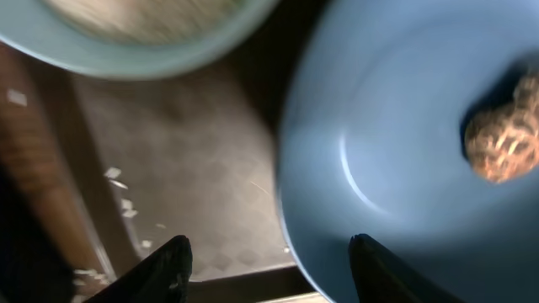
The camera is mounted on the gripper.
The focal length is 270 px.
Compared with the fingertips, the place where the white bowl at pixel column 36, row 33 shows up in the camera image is higher.
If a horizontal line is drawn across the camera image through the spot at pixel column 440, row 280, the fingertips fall above it.
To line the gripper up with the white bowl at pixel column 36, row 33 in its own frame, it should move 0.084 m left and 0.068 m up.
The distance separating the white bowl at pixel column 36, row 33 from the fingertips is 0.114 m.
